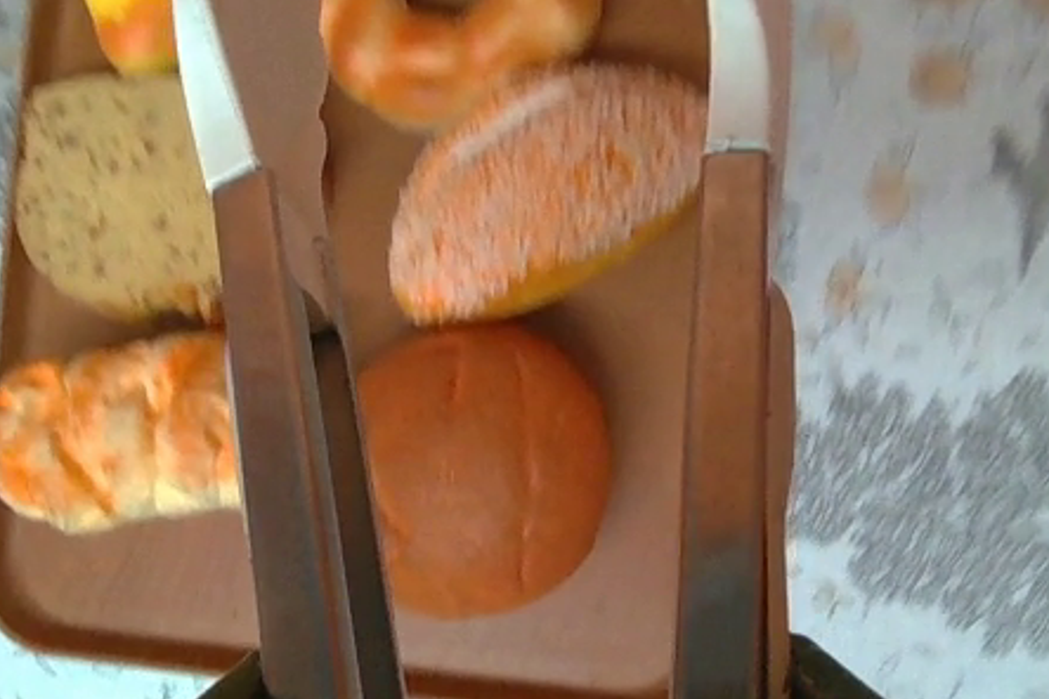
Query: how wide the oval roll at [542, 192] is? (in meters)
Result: Something like 0.064 m.
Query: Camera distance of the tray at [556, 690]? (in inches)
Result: The tray at [556, 690] sits about 12.1 in away.
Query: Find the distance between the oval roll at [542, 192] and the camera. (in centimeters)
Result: Looks like 26.6 cm.
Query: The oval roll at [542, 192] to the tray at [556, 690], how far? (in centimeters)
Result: Looks like 16.3 cm.
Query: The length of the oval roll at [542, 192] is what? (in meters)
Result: close to 0.112 m
